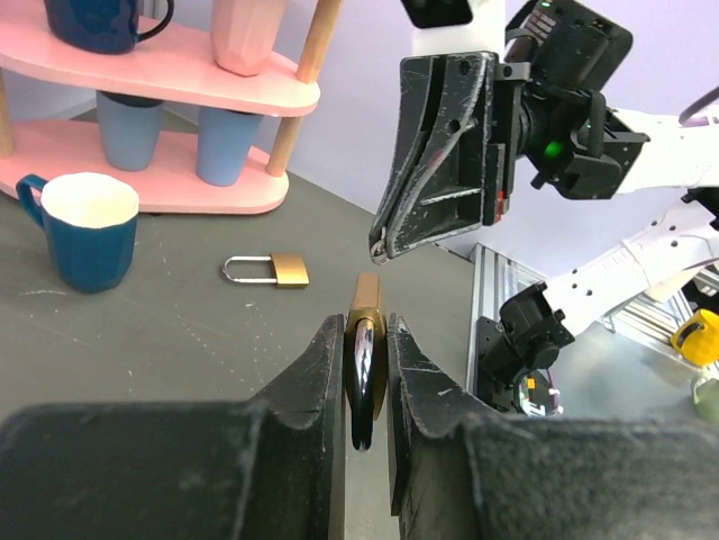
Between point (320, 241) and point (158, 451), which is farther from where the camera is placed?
point (320, 241)

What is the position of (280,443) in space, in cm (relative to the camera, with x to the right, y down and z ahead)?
(-0.8, 1.7, 4.2)

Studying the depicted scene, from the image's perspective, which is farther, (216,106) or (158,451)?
(216,106)

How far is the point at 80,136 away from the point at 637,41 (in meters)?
0.798

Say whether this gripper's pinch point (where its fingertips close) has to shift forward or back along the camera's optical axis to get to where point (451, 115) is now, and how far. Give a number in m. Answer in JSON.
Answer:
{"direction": "forward", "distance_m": 0.094}

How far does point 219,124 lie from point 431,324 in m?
0.415

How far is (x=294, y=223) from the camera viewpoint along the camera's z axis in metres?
0.709

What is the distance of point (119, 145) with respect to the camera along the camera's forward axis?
0.567 metres

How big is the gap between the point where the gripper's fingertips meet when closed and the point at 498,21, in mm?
204

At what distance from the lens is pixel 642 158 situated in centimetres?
36.0

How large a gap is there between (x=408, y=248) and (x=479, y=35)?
13.2 centimetres

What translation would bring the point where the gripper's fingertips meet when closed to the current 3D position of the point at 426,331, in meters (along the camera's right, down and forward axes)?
(0.091, 0.071, 0.510)

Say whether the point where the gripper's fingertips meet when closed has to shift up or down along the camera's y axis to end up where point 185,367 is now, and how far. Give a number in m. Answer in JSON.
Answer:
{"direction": "down", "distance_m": 0.084}

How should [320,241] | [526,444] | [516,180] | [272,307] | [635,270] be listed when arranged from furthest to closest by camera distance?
[516,180], [320,241], [272,307], [635,270], [526,444]

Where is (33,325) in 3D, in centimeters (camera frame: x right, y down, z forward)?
(-33.3, 5.5, 43.5)

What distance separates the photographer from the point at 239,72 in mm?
550

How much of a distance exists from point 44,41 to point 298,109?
27.1 cm

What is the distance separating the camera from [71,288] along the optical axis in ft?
1.569

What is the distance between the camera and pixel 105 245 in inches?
16.93

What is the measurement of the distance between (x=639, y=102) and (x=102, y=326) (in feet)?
2.612

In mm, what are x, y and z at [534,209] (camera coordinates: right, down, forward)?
(319, -115, 826)

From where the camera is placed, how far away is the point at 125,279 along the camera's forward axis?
0.514 meters

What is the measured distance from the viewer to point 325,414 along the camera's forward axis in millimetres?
72

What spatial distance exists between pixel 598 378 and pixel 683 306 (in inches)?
20.93

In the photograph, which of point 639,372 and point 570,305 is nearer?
point 570,305

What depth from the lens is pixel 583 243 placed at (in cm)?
85.3

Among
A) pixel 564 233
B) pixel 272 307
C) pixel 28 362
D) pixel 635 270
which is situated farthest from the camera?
pixel 564 233
